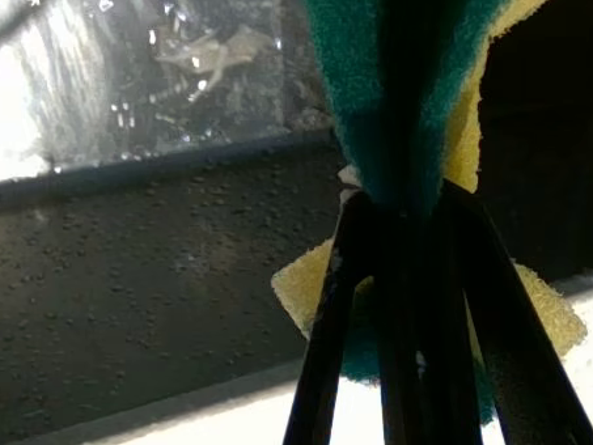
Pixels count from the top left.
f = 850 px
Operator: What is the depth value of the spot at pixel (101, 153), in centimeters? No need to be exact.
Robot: 46 centimetres.
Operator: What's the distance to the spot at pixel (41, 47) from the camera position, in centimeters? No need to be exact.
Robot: 43 centimetres.
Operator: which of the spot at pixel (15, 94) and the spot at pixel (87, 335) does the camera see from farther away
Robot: The spot at pixel (15, 94).
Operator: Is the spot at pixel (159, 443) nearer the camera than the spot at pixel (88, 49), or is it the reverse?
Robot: The spot at pixel (159, 443).
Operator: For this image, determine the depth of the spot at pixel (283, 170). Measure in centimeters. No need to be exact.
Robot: 48 centimetres.
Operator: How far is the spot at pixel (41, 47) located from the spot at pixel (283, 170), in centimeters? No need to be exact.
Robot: 14 centimetres.
